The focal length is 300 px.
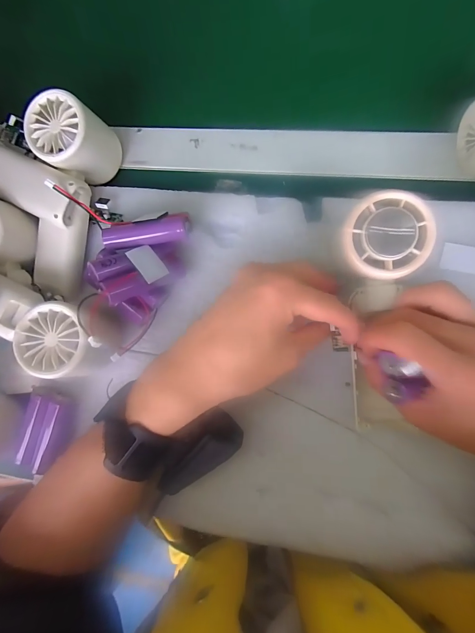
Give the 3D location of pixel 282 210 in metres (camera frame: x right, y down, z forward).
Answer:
(0.038, -0.091, 0.257)

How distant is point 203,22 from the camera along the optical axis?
0.480 meters

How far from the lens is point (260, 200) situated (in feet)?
0.858

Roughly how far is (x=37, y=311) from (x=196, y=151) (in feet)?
0.638

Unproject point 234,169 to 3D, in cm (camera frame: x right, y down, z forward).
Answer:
(-0.3, -13.8, 28.0)

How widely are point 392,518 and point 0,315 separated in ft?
1.089

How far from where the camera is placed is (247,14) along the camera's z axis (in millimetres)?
484

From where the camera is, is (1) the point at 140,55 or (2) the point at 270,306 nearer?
(2) the point at 270,306

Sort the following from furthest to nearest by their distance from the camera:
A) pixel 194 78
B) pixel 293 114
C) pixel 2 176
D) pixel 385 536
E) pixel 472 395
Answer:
pixel 293 114, pixel 194 78, pixel 2 176, pixel 385 536, pixel 472 395

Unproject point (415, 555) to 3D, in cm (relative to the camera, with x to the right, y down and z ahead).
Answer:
(12.7, 17.2, 21.5)

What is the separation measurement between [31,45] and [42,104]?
9.92 inches

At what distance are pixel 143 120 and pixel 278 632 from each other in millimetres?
658

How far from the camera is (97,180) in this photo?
0.273m

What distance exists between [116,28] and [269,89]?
0.261 m

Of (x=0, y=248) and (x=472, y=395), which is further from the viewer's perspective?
(x=0, y=248)

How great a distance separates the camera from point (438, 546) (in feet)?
0.704

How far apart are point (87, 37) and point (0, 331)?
0.443m

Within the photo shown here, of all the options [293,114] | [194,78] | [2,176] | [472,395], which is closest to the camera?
[472,395]

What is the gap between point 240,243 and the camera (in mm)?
258

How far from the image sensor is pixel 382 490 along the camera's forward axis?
0.742 ft

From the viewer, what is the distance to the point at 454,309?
0.179 metres

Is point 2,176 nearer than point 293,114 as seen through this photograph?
Yes

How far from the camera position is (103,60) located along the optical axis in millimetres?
442
